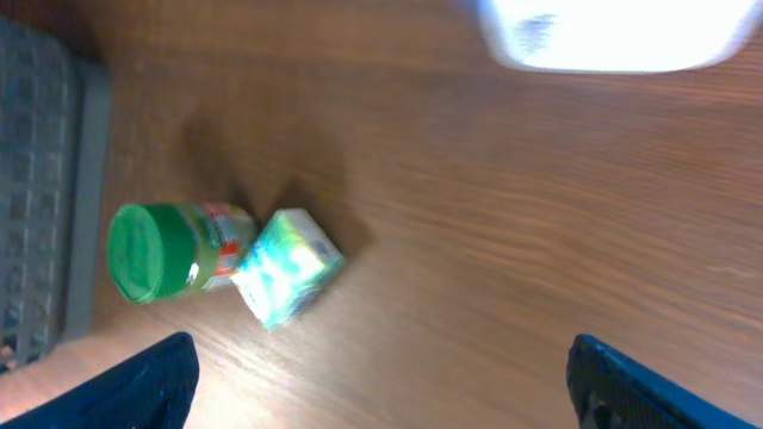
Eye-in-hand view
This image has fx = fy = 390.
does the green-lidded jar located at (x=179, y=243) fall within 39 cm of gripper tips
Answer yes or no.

Yes

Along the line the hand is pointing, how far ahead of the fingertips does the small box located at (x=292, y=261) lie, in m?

0.149

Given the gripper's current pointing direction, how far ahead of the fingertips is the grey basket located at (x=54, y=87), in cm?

30.3

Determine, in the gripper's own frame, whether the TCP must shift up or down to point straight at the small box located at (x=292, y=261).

down

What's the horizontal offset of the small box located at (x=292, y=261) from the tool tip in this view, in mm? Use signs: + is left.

58

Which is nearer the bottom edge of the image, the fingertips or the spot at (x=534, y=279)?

The fingertips

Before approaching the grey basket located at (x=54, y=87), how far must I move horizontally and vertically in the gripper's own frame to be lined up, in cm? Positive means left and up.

(30.7, 2.9)

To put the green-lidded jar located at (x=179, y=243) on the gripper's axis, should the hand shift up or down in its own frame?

down

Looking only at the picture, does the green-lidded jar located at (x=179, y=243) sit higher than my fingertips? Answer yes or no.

Yes

